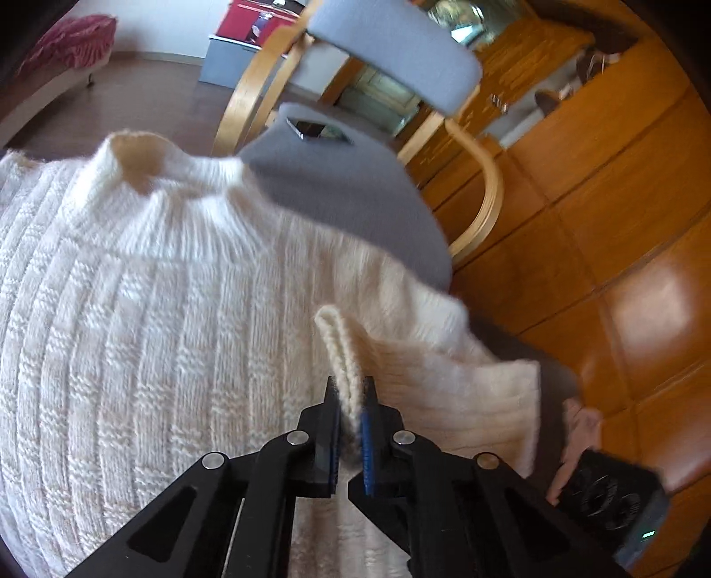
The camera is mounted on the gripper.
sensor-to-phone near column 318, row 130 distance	477 mm
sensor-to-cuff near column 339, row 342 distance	136 mm
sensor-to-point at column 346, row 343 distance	133 mm
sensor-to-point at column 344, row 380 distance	119 mm
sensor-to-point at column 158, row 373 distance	104 mm
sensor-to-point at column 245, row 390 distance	125 mm
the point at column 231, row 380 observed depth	123 mm
